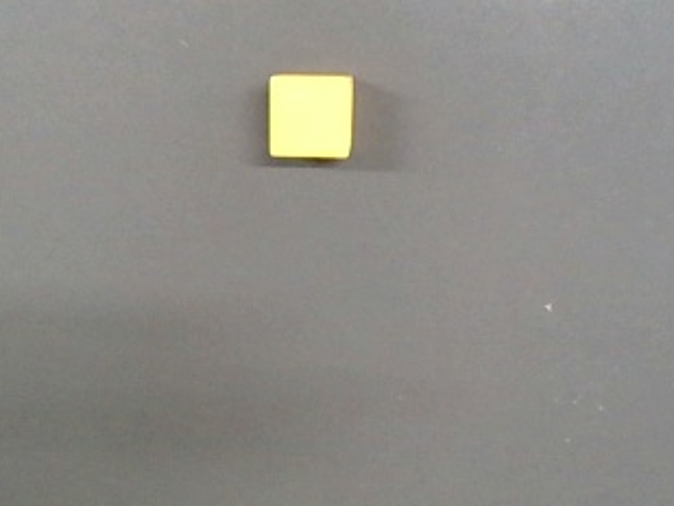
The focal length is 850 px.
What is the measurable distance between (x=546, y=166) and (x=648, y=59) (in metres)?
0.094

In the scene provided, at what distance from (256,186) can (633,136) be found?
0.844 feet

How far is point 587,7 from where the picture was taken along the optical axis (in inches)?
21.87

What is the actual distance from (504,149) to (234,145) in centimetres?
18.4

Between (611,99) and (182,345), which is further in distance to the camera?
(182,345)

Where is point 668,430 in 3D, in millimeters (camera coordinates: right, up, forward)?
(240, -129, 610)

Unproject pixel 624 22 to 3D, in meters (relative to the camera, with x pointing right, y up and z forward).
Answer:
(0.187, 0.150, 0.556)

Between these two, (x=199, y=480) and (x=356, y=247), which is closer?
(x=356, y=247)

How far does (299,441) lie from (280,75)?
266 millimetres

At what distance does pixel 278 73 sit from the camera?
0.573 metres

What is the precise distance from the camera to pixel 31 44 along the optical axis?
0.577 metres

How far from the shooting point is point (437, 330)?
23.74 inches

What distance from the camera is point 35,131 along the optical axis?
1.930 feet

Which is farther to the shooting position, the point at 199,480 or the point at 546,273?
the point at 199,480

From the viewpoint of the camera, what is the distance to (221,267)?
60.1 centimetres

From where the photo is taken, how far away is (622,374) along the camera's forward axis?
60.3cm

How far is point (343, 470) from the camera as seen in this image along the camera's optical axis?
627 millimetres

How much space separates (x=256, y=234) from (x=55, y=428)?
21.8cm

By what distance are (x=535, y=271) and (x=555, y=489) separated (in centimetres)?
16.7

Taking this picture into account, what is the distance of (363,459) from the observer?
0.625m

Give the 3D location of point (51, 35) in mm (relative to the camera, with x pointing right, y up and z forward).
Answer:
(-195, 148, 575)
